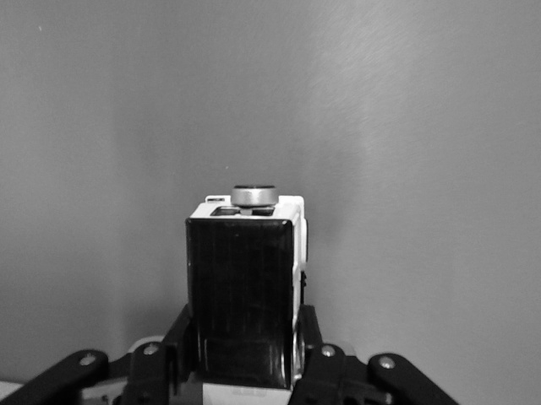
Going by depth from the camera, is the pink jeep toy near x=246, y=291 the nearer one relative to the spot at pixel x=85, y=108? Yes
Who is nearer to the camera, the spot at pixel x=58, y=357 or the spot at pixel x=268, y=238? Of the spot at pixel x=58, y=357 and the spot at pixel x=268, y=238, the one in front from the camera's view is the spot at pixel x=268, y=238.
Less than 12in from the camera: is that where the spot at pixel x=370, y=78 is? Yes
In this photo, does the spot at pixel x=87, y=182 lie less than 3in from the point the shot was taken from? No
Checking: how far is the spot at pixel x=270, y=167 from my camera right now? The depth of the spot at pixel x=270, y=167 is 7.2in.
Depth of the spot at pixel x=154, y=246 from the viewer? The spot at pixel x=154, y=246 has a depth from the camera of 7.7in.
